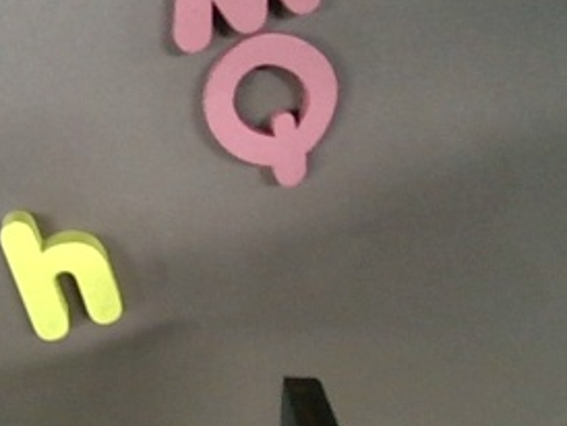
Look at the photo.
Query: is the surface at (x=226, y=96) further away than 30 centimeters from cam
Result: No.
Query: What's the camera depth reading for the surface at (x=503, y=232)?
Result: It's 23.1 centimeters away.
Query: Camera-to-surface at (x=305, y=127) range?
Result: That's 19.9 centimeters.
Query: For the log: distance between the surface at (x=226, y=96) and the surface at (x=503, y=232)?
Result: roughly 8.9 centimeters
Query: More than 30 centimeters between the camera and the surface at (x=63, y=271)?
Result: No.
